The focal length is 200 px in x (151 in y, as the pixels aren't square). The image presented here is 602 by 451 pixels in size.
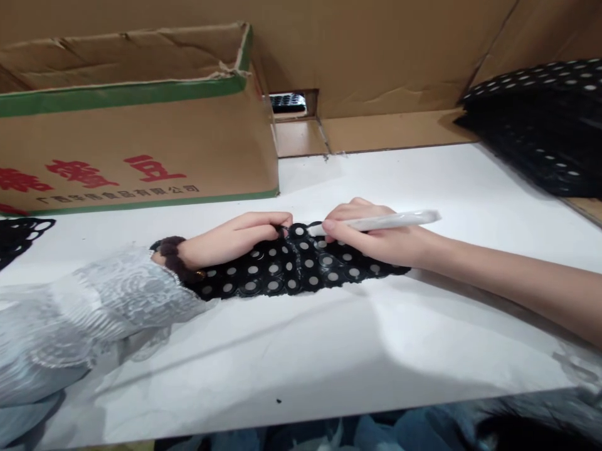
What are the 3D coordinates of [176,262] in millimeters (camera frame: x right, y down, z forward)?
(-103, 41, 172)

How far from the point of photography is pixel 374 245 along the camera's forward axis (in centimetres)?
15.7

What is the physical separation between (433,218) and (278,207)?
0.197 meters

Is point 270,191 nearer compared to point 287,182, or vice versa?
point 270,191

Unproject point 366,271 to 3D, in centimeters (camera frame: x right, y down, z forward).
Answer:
(6.8, 6.4, 19.7)

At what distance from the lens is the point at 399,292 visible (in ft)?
0.595

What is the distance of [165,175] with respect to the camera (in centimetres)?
24.0

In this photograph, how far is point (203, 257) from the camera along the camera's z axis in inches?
6.99

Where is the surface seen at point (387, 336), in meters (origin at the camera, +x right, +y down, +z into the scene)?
(0.073, 0.124, 0.158)

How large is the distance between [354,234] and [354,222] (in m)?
0.014

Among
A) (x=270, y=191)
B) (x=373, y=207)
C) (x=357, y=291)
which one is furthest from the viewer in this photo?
(x=270, y=191)

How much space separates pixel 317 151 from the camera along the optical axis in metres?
0.365

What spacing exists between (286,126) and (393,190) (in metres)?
0.313

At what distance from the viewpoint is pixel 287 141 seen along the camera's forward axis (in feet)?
1.290

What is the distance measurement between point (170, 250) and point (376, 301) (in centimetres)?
19.1

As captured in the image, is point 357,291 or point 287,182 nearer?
point 357,291

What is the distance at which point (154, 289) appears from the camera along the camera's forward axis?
16.5 centimetres

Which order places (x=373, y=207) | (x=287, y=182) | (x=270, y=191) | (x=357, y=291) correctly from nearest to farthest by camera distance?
(x=373, y=207) < (x=357, y=291) < (x=270, y=191) < (x=287, y=182)

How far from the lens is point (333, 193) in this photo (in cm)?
29.2

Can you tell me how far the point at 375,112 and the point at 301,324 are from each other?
21.02 inches

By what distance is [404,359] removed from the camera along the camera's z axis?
0.146 m

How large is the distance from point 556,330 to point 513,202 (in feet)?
0.645
